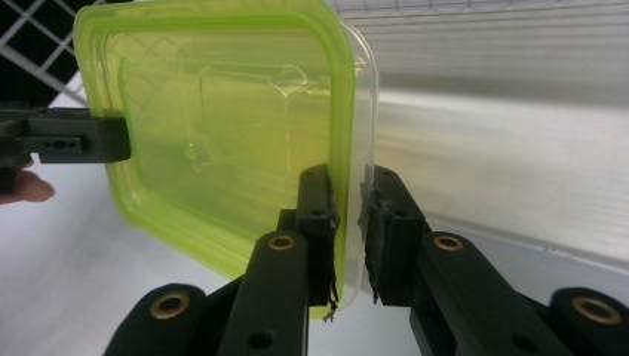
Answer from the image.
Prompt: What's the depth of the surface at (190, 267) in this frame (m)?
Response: 0.23 metres

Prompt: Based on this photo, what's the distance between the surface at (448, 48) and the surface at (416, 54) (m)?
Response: 0.02 metres

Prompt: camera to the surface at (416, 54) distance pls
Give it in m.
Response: 0.22 metres

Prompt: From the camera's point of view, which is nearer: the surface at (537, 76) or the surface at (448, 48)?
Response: the surface at (537, 76)

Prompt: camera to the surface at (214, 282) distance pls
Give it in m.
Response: 0.21 metres

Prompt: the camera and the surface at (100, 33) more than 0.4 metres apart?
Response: no

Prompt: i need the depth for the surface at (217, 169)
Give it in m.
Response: 0.17 metres

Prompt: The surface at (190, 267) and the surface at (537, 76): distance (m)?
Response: 0.25 metres

